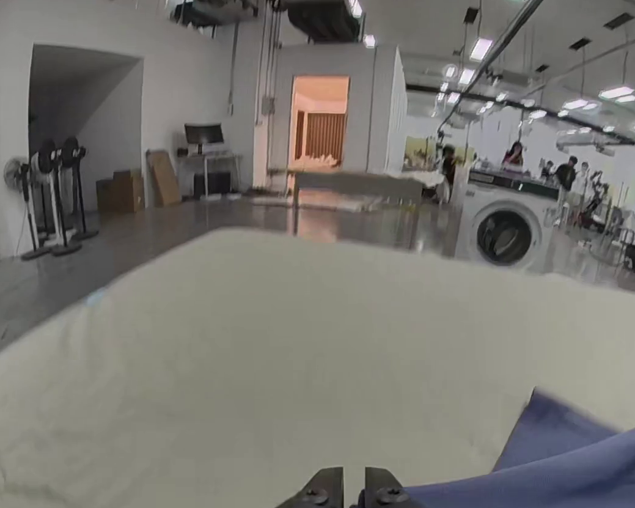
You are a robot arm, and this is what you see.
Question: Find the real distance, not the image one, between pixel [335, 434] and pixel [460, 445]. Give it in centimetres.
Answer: About 13.4 centimetres, straight-line.

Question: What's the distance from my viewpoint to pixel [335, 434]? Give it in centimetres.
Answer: That's 31.7 centimetres.

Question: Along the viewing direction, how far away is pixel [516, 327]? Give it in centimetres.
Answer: Maybe 56.0 centimetres.

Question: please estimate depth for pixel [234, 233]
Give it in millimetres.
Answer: Depth: 1070 millimetres.

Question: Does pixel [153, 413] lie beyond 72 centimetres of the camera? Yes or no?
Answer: no

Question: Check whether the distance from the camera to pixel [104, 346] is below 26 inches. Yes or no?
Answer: yes

